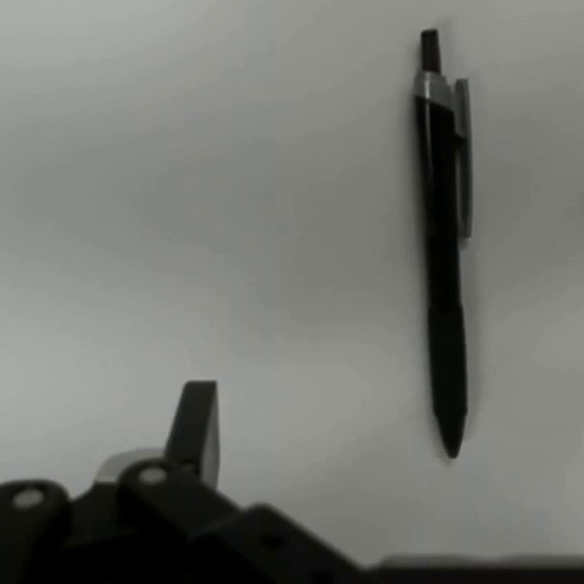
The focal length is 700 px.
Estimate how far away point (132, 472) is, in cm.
11.5
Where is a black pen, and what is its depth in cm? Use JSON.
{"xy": [443, 102], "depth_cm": 19.4}
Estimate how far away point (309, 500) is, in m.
0.27
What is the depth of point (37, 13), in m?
0.19
